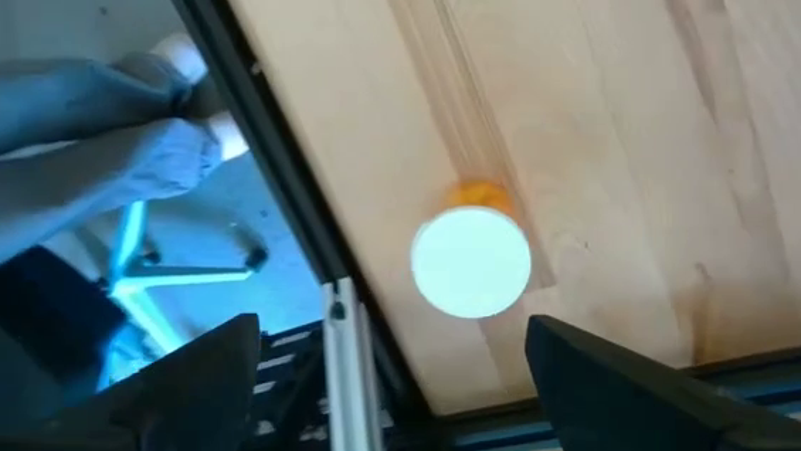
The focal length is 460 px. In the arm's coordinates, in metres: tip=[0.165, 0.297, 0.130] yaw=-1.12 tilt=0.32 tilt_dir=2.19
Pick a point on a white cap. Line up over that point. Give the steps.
White cap: at (474, 257)
Where the gripper would land: (443, 232)
Error right in the picture ≈ 0.013 m
Error up in the picture ≈ -0.008 m
Picture right, in the arm's axes = (cos(yaw), sin(yaw)) = (cos(-1.12), sin(-1.12)) = (0.436, -0.900)
Picture up, in the arm's axes = (-sin(yaw), cos(yaw)) = (0.900, 0.436)
Move = error right × picture right + error up × picture up = 0.013 × (0.436, -0.900) + (-0.008) × (0.900, 0.436) = (-0.002, -0.015) m
New position = tip + move = (0.165, 0.297) + (-0.002, -0.015) = (0.163, 0.282) m
Distance to move = √((-0.002)² + (-0.015)²) = 0.015 m
Lined up before the move (within 0.02 m)? 0.015 < 0.02, so yes
